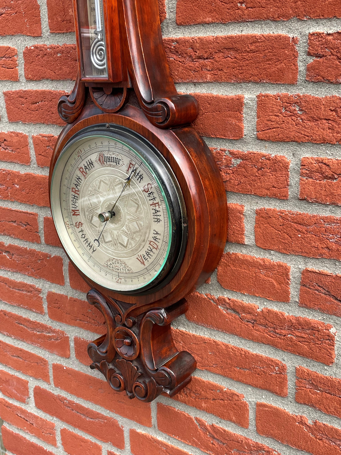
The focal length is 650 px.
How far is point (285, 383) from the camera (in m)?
0.765
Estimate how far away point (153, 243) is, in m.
0.736
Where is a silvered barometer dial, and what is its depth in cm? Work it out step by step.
Location: (119, 209)
Opposite edges: (88, 129), (149, 289)
Apparent span = √((149 - 88)² + (289 - 129)²) = 171 px
Real span ≈ 19.9 cm
Distance = focal length · real span / apparent span = 650 · 19.9 / 171 = 75.6 cm
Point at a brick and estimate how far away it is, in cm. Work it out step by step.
Location: (265, 326)
Opposite edges: (187, 300), (334, 346)
Apparent span = √((334 - 187)² + (346 - 300)²) = 154 px
Real span ≈ 18.1 cm
Distance = focal length · real span / apparent span = 650 · 18.1 / 154 = 76.4 cm
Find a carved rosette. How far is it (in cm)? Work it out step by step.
Location: (126, 343)
Opposite edges: (118, 327), (133, 359)
Apparent span = √((133 - 118)² + (359 - 327)²) = 35 px
Real span ≈ 4.4 cm
Distance = focal length · real span / apparent span = 650 · 4.4 / 35 = 81.7 cm
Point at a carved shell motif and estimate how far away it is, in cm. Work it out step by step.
Location: (108, 98)
Opposite edges: (91, 96), (124, 100)
Apparent span = √((124 - 91)² + (100 - 96)²) = 33 px
Real span ≈ 3.8 cm
Distance = focal length · real span / apparent span = 650 · 3.8 / 33 = 74.8 cm
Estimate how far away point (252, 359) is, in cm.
78.2
